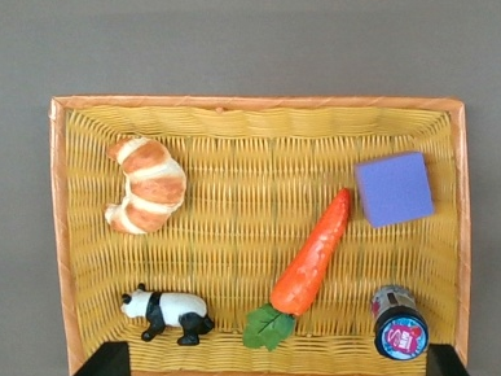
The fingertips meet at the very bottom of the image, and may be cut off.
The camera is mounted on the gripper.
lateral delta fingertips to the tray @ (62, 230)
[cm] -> Probably 22.9 centimetres left.
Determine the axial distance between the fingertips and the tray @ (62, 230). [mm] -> About 319 millimetres, forward only.
